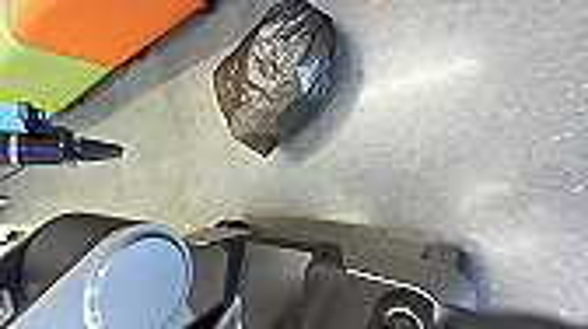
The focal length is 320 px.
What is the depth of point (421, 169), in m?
0.701
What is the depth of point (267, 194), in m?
0.940
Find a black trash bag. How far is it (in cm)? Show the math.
Location: (271, 78)
Opposite edges: (241, 41), (317, 109)
Size in the image = √((317 − 241)² + (109 − 41)²) = 102 px
Real size ≈ 24.9 cm
Depth = focal length × real size / size in the image = 320 × 24.9 / 102 = 78.1 cm
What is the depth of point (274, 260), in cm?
64.5
